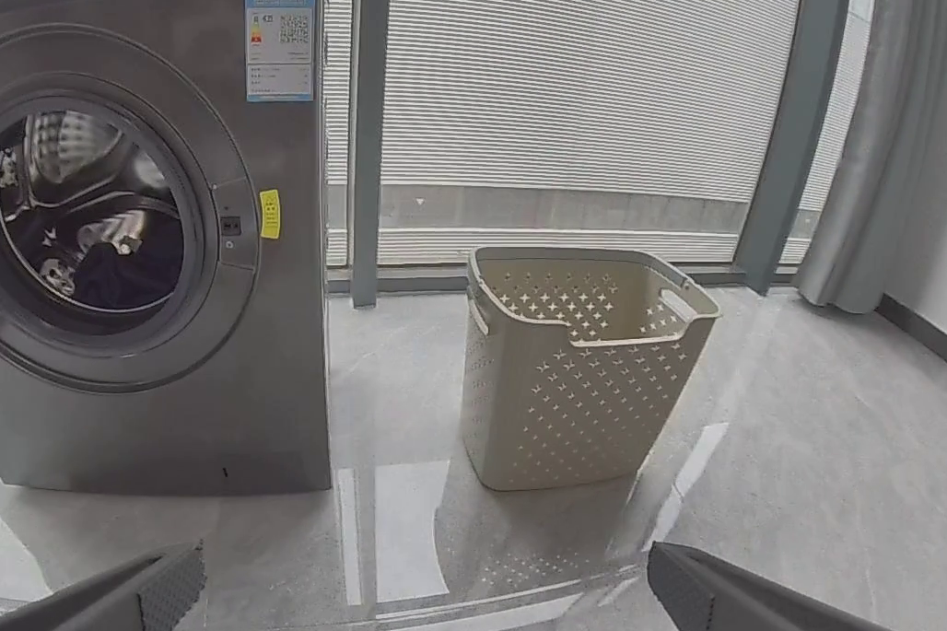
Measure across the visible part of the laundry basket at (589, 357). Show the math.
Actual size ≈ 41.8 cm
Opposite edges: (585, 483), (593, 250)
Size in pixels = √((593 - 585)² + (483 - 250)²) = 233 px
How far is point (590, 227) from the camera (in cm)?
147.6
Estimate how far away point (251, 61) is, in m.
0.421
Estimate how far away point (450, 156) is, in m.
1.262
